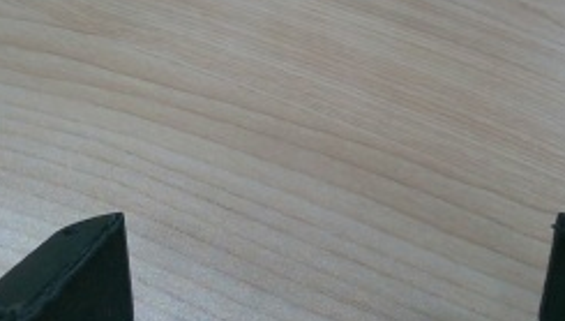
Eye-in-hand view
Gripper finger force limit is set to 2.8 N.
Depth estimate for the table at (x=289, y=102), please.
approximately 15.9 centimeters
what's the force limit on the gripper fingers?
The force limit is 2.8 N.
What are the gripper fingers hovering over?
a bare wood-grain tabletop
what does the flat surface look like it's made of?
It looks like light wood or a wood-grain laminate.
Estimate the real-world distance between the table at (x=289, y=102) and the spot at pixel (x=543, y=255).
approximately 8.4 centimeters
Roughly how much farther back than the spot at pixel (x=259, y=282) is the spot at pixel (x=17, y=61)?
approximately 4.6 centimeters
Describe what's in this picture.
A bare, light wood-grain surface seen up close, with dark gripper fingers poking in at the lower left and right edges.
